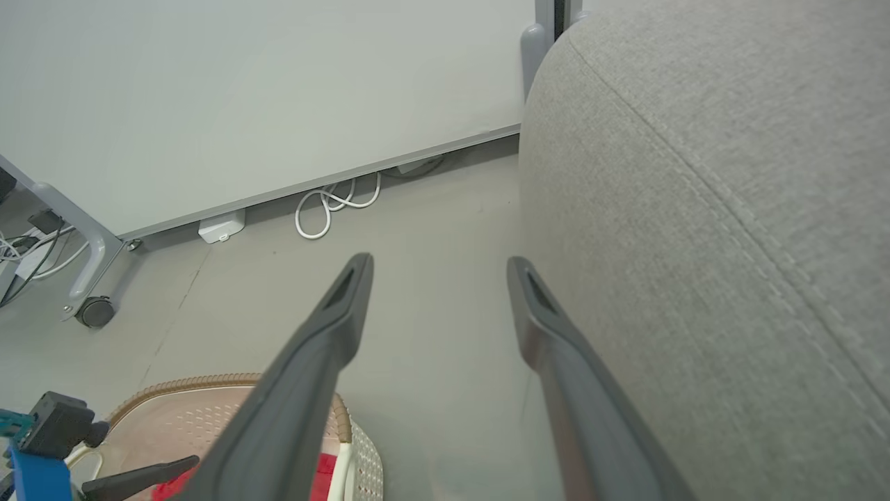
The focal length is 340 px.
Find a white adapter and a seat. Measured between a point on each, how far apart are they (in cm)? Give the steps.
White adapter: at (220, 226), depth ≈ 74.8 cm
Seat: at (730, 209), depth ≈ 11.9 cm
Gap in the image plane ≈ 59.5 cm
Depth gap = 74.8 - 11.9 = 62.9 cm
Total distance = √(gap in the image plane² + depth gap²) = √(59.5² + 62.9²) = 86.6 cm
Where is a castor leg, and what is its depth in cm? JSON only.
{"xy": [91, 267], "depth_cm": 67.8}
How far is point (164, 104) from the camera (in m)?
0.54
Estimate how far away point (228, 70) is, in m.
0.52
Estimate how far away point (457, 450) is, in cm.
39.0
